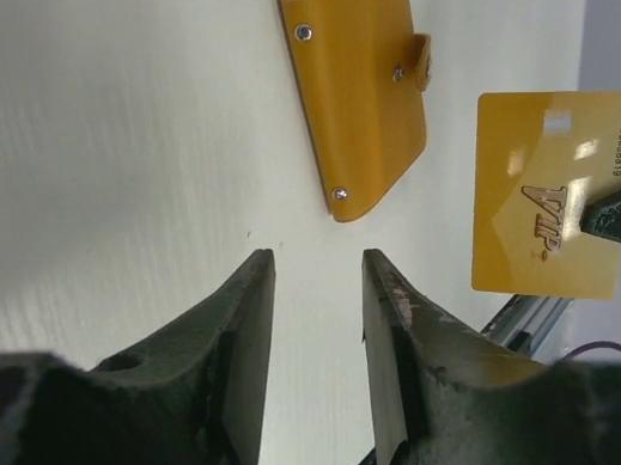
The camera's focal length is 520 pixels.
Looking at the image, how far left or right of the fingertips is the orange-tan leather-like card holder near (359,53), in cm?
Right: 1.8 centimeters.
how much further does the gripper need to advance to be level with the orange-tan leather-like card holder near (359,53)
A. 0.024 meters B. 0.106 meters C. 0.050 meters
B. 0.106 meters
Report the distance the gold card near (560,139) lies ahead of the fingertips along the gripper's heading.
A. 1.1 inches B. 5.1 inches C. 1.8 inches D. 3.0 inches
C. 1.8 inches
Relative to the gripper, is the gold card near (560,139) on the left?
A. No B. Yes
A. No
